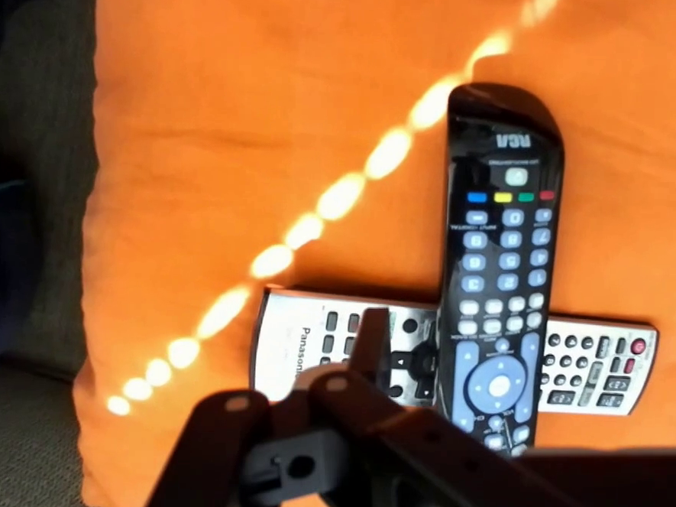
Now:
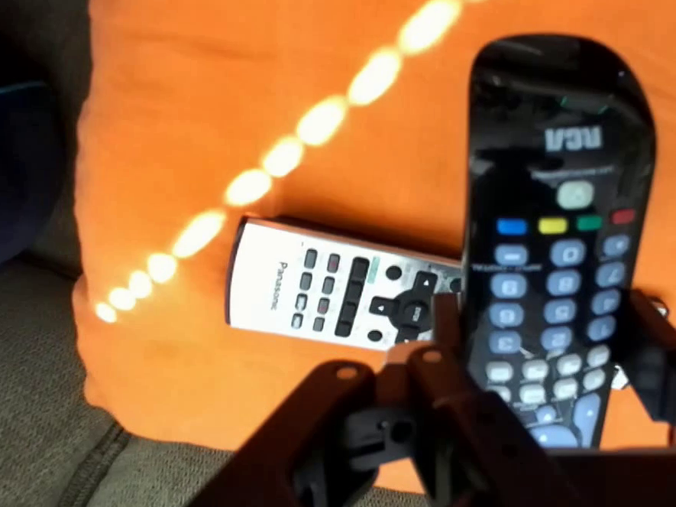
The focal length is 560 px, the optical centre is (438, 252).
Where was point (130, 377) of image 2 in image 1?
[142, 469]
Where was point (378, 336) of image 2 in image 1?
[399, 390]
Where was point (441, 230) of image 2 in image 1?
hidden
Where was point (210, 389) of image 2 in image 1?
hidden
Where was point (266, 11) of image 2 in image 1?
[281, 104]
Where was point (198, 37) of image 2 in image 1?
[217, 131]
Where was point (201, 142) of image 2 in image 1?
[221, 227]
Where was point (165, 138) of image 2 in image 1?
[185, 227]
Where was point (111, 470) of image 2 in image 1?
out of view
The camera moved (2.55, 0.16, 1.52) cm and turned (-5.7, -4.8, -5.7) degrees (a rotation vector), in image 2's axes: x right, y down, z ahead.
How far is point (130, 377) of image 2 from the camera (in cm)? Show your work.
Match in image 1: (142, 469)
Lens distortion: small
Corrected for the turn = (142, 469) rotated by (5.7, 4.8, 5.7) degrees = (191, 374)
Parallax in x = 191 - 130 = 61 px
Pixels from centre = 191 - 438 = -247 px
Depth = (focal length · move right - pixels from centre · move ahead) / parallax = (560 · 2.55 - (-247) · 1.52) / 61 = (1428 - (-375.44)) / 61 = 1803.44 / 61 = 29.6 cm
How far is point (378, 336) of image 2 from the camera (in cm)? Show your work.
Match in image 1: (399, 390)
Lens distortion: small
Corrected for the turn = (399, 390) rotated by (5.7, 4.8, 5.7) degrees = (436, 330)
Parallax in x = 436 - 378 = 58 px
Pixels from centre = 436 - 438 = -2 px
Depth = (focal length · move right - pixels from centre · move ahead) / parallax = (560 · 2.55 - (-2) · 1.52) / 58 = (1428 - (-3.04)) / 58 = 1431.04 / 58 = 24.7 cm
